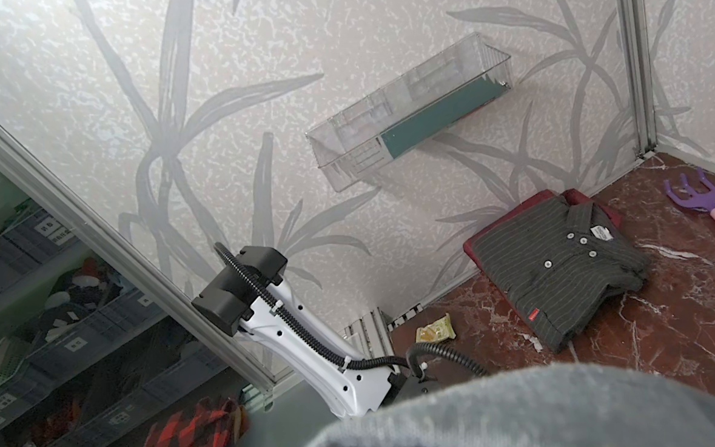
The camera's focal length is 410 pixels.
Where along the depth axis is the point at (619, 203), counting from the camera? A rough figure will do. 78 cm
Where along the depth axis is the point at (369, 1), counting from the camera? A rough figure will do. 69 cm
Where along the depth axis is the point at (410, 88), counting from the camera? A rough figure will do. 76 cm
